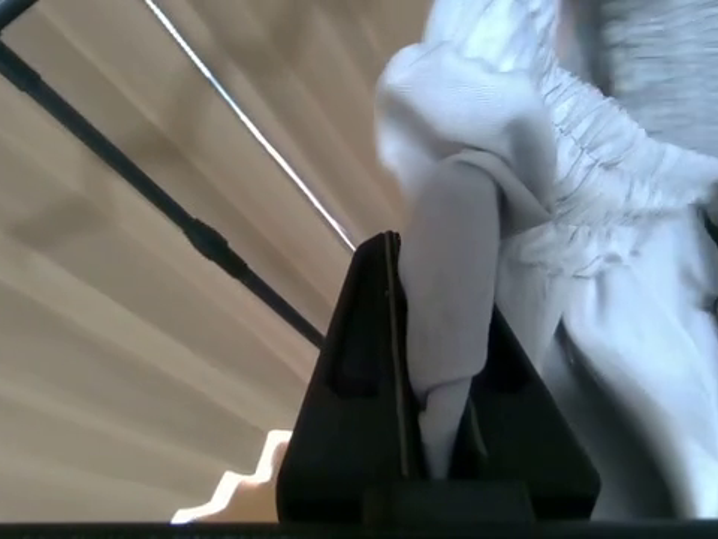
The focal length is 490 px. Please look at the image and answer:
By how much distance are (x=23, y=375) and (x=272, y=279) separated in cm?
45.7

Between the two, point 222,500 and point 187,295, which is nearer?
point 187,295

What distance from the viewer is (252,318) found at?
0.979 meters

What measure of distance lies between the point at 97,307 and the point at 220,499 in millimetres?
737

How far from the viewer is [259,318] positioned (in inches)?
39.04

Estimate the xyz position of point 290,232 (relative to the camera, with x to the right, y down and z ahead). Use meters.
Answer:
(-0.131, -0.070, 0.925)

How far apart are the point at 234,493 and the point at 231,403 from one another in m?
0.368

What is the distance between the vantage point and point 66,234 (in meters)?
0.728

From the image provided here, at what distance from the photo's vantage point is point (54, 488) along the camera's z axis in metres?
1.013

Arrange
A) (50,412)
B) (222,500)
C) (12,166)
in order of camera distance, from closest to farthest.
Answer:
(12,166), (50,412), (222,500)

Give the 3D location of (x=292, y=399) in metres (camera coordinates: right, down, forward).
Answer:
(-0.166, 0.319, 1.195)

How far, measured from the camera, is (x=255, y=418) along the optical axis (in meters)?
1.177

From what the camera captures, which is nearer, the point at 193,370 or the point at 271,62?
the point at 271,62

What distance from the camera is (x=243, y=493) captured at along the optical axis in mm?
1311

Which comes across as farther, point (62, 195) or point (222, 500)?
point (222, 500)

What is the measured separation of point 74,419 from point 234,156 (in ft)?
1.988

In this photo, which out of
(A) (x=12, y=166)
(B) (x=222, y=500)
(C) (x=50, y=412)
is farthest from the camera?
(B) (x=222, y=500)

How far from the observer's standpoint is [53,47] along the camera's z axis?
1.981ft

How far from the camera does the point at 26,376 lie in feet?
2.760

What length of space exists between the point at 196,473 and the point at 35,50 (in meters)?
0.980

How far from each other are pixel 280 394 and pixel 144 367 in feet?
1.106

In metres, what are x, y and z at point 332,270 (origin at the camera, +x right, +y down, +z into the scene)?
(-0.058, 0.002, 1.034)

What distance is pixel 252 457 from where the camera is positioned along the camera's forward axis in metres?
1.262
